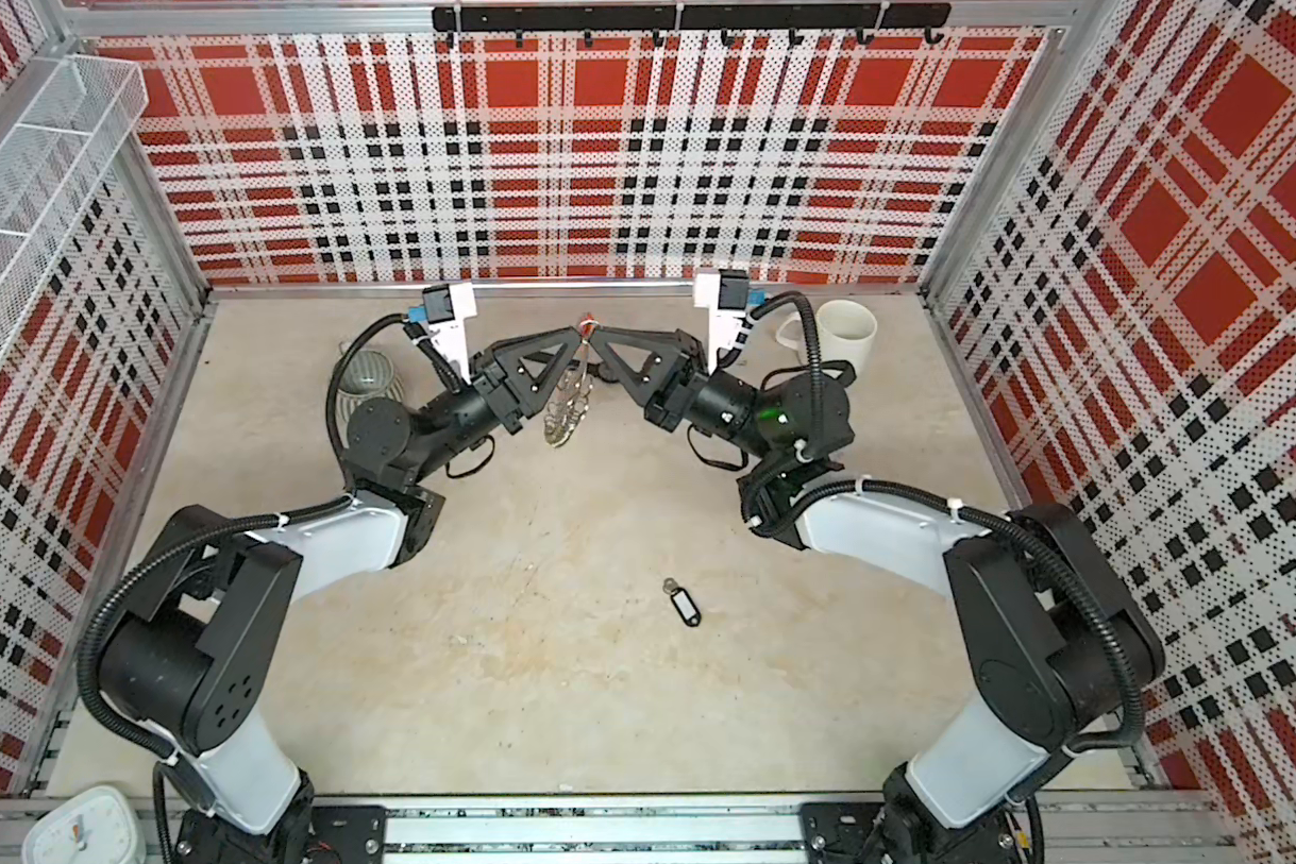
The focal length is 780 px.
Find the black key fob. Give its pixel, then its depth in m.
(679, 597), 0.909 m
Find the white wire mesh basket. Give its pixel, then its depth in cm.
(74, 131), 82.2 cm
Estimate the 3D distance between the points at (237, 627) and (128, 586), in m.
0.068
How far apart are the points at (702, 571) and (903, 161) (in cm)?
65.6
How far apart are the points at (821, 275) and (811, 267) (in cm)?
2.6
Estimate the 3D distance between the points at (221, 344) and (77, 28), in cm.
46.6
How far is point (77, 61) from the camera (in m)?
0.909
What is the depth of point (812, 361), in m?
0.579
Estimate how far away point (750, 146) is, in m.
1.108
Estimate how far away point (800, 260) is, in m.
1.268
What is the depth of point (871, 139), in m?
1.088
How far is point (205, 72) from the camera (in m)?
1.000
